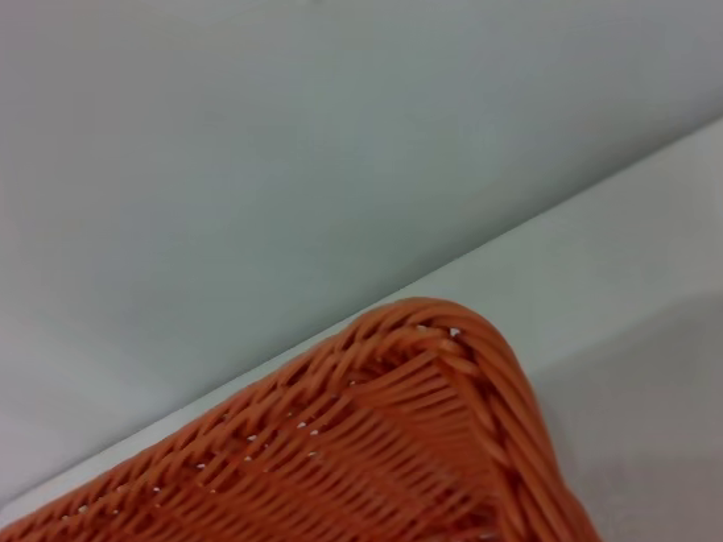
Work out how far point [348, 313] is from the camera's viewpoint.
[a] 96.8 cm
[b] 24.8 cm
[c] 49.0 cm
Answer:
c
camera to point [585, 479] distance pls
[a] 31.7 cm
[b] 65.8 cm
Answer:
a
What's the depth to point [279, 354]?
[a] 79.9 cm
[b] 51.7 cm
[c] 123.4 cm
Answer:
b
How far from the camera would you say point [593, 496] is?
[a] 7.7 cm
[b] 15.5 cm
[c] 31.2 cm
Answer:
c
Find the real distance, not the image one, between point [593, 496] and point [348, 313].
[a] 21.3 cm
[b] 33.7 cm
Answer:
a
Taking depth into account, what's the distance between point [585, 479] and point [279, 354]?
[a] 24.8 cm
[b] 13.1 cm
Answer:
a
